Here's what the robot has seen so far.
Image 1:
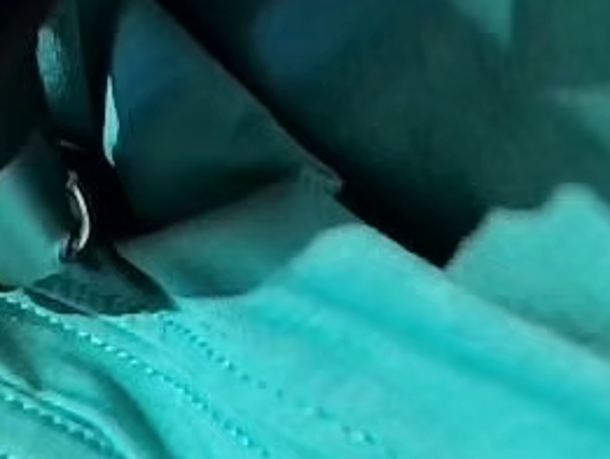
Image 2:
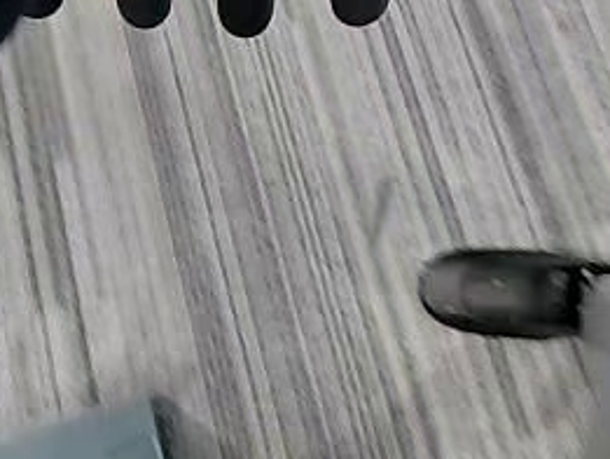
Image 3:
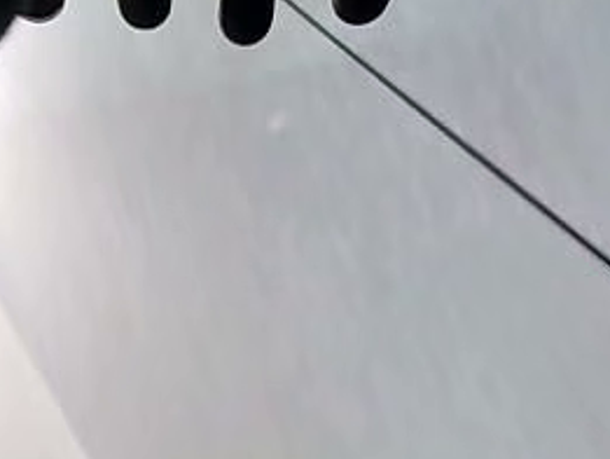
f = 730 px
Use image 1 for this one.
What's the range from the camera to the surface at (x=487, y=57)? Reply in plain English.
Estimated at 112 mm.

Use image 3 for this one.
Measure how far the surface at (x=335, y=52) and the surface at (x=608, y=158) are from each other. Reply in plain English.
Roughly 295 mm in a straight line.

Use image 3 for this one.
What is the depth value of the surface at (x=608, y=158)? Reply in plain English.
The depth is 617 mm.

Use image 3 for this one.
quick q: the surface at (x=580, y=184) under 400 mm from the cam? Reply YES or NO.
NO

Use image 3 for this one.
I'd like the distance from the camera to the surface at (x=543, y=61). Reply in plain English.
About 636 mm.

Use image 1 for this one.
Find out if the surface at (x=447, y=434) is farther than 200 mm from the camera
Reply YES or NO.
NO

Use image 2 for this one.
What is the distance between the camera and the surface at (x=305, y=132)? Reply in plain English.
Its depth is about 602 mm.

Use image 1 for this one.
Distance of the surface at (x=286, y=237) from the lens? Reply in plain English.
Roughly 94 mm from the viewpoint.

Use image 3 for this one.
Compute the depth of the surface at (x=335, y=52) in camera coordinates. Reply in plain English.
Roughly 780 mm from the viewpoint.

